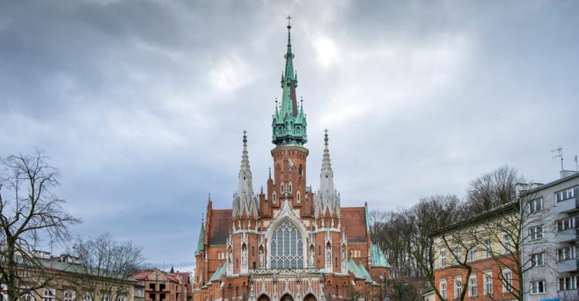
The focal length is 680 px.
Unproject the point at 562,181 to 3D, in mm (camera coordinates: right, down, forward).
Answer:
(19956, 2286, 49625)

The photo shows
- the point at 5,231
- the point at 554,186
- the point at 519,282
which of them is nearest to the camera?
the point at 5,231

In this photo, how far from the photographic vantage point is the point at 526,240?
53094 mm

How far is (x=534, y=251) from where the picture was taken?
52062 mm

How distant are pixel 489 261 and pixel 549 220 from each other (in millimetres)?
8148

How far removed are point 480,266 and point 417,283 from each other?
2218 cm

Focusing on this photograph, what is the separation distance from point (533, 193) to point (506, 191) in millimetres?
13819

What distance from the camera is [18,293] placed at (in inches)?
1240

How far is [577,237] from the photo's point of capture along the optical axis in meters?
47.6

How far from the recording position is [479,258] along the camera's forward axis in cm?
5828

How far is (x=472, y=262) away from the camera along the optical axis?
58875mm

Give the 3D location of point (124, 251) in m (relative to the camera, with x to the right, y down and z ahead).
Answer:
(-17.56, 10.74, 72.31)

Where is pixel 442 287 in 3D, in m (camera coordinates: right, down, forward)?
(14.61, 13.06, 64.69)

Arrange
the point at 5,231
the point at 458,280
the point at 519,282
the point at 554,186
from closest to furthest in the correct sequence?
the point at 5,231
the point at 519,282
the point at 554,186
the point at 458,280

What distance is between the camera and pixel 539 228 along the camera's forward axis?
51.8m

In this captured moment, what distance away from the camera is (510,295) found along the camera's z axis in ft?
175

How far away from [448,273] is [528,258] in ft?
37.8

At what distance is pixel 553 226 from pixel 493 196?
1983 cm

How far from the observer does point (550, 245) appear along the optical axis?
5056 centimetres

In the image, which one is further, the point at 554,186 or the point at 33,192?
the point at 554,186

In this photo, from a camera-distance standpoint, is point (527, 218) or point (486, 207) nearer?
point (527, 218)

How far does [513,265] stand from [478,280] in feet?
21.1

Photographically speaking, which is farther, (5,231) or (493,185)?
(493,185)
